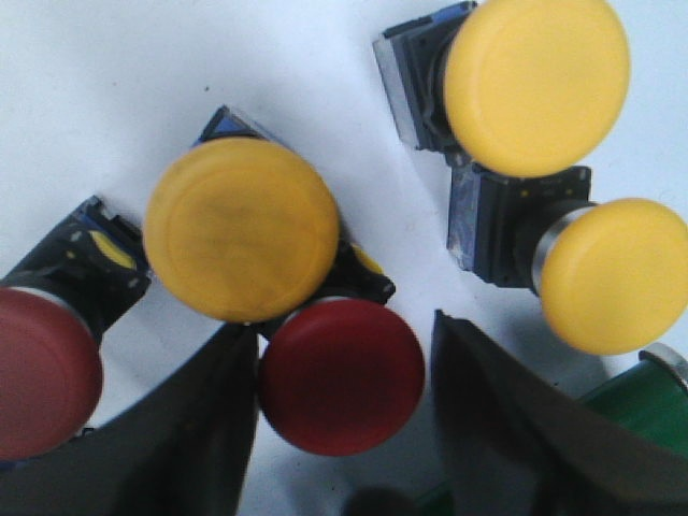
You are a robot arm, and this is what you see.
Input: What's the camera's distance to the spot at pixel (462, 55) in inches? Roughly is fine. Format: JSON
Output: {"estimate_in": 4}
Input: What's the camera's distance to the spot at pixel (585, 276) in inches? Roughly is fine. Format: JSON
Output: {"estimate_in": 5}
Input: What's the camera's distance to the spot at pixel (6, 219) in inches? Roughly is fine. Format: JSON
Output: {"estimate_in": 7}
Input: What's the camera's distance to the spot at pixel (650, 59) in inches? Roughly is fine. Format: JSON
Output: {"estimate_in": 7}
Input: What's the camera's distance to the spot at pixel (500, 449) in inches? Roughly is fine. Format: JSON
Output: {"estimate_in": 3}
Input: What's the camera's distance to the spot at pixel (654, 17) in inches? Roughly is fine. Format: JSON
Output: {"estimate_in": 7}
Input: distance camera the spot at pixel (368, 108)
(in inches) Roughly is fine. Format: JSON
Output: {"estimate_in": 7}
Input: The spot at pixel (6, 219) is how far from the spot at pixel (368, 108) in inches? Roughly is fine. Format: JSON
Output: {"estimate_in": 5}
